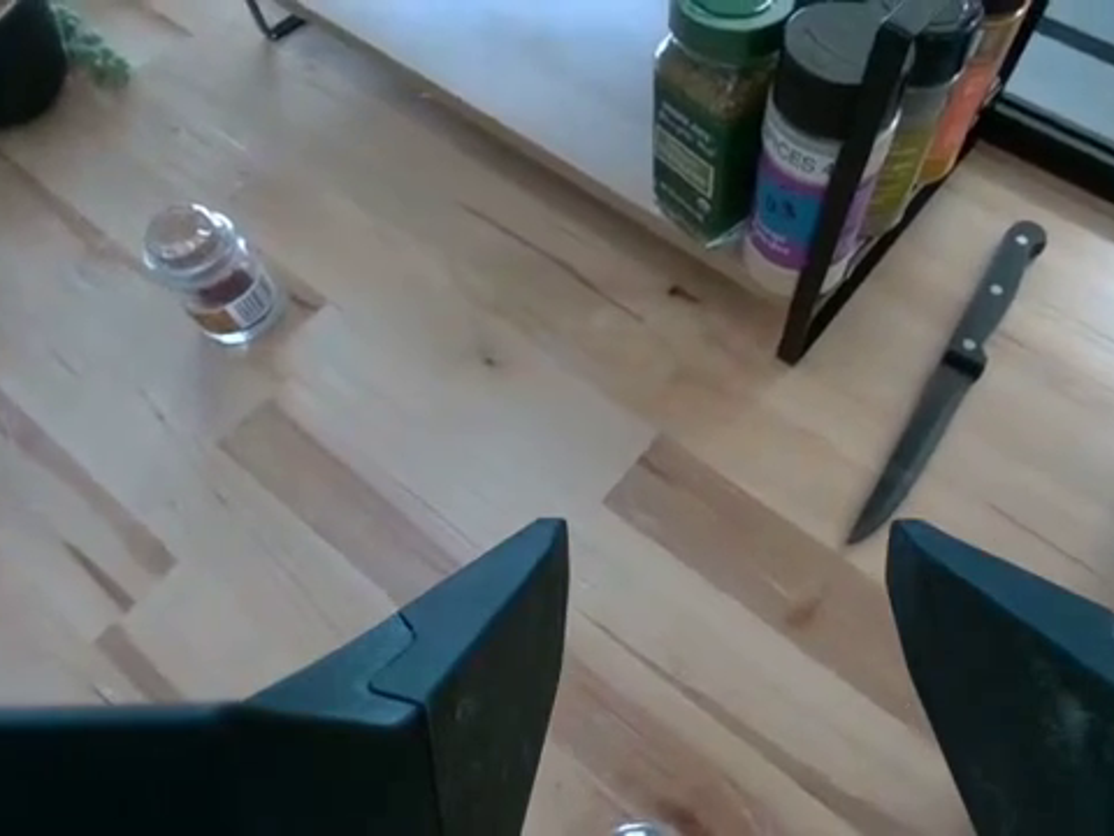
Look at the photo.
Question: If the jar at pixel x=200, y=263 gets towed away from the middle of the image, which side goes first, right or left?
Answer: Left.

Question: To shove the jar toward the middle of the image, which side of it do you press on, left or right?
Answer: Left.

